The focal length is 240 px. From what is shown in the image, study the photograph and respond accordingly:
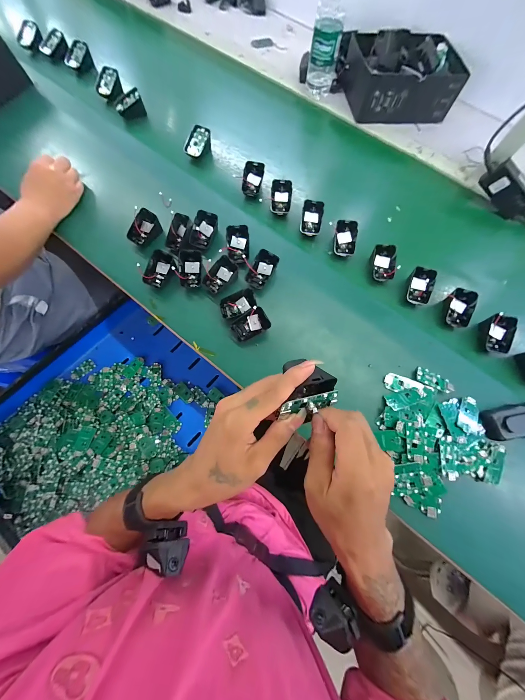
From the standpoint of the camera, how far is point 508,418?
0.388 metres

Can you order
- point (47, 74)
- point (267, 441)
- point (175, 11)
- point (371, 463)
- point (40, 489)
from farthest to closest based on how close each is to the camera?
point (175, 11)
point (47, 74)
point (40, 489)
point (267, 441)
point (371, 463)

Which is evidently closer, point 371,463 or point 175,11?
point 371,463

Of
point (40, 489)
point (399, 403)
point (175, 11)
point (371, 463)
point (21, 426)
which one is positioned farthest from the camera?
point (175, 11)

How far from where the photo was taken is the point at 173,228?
47.9 cm

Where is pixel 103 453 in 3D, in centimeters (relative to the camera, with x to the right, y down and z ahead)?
(-37.8, 24.4, 56.9)

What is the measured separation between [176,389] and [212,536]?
1.201 ft

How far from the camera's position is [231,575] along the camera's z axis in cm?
30.0

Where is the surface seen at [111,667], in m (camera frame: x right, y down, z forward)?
(-0.104, 0.220, 0.166)

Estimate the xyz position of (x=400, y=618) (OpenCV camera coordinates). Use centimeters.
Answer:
(12.5, 24.4, 21.8)

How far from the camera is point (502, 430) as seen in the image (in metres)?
0.390

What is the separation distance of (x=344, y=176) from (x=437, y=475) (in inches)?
34.57

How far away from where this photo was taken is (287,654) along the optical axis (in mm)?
239

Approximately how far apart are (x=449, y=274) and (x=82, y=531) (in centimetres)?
100.2

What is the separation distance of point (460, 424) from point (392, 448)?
12.0cm

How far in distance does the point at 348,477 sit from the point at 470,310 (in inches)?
17.97

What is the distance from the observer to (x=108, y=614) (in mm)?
203

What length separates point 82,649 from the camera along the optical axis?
6.85 inches

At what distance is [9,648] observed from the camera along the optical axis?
0.162 meters

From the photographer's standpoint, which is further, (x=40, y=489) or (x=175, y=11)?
(x=175, y=11)

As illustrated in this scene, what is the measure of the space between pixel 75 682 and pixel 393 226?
1.060m

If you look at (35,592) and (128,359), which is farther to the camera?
(128,359)

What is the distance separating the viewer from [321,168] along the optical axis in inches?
30.96
